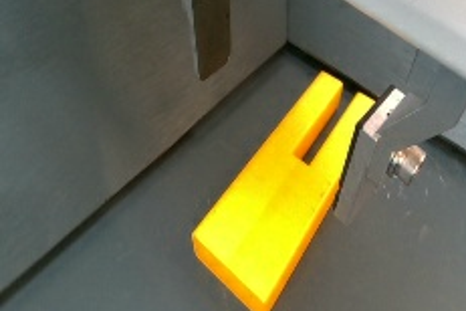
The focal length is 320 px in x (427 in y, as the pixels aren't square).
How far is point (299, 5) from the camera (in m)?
0.290
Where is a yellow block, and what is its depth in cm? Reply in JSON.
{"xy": [253, 239], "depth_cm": 17.9}
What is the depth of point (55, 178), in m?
0.188
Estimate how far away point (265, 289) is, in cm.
16.4
